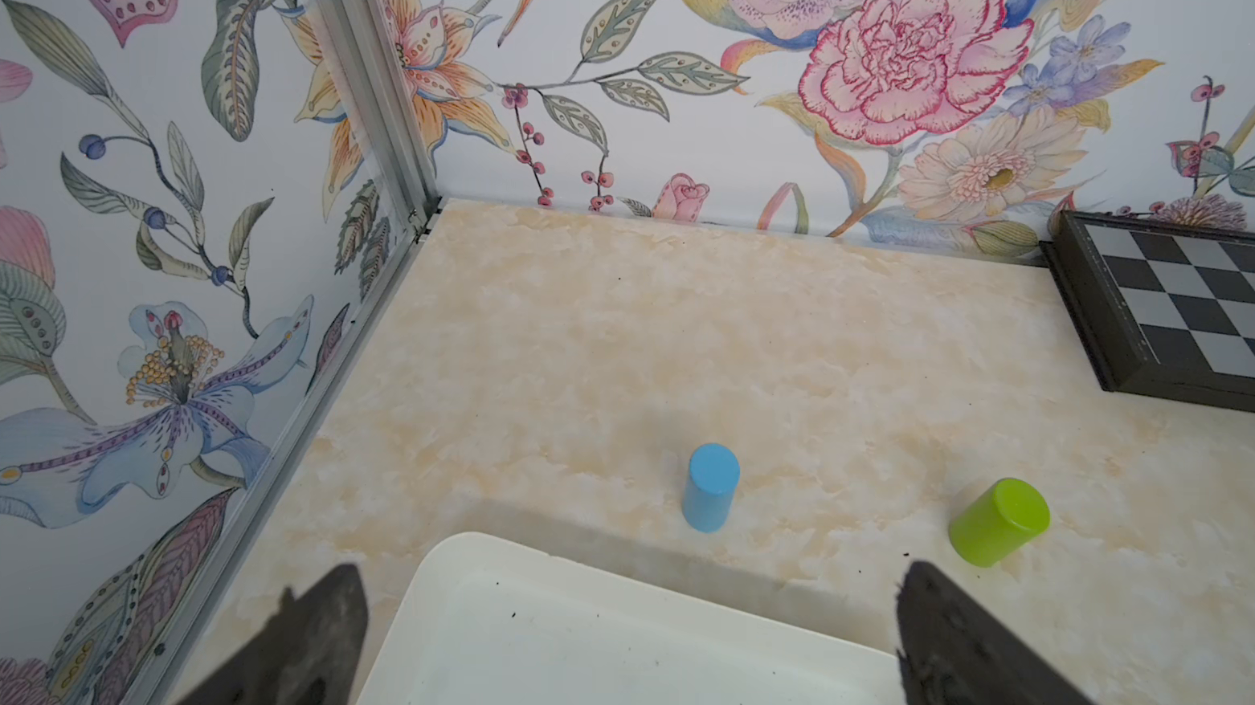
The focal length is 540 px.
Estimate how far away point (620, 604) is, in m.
0.311
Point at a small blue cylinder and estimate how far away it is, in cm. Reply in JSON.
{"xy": [709, 487], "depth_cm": 30.7}
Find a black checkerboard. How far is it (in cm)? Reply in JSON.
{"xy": [1249, 321], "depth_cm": 41.2}
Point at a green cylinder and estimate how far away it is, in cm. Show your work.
Pixel: (998, 520)
Edge pixels: (960, 556), (1038, 492)
Span in pixels = sqrt((1038 - 960)^2 + (556 - 492)^2) = 101 px
Physical span: about 6.0 cm
Depth = focal length * physical span / span in pixels = 540 * 6.0 / 101 = 32.1 cm
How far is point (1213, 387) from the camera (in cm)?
38.5
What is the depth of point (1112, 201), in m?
0.477
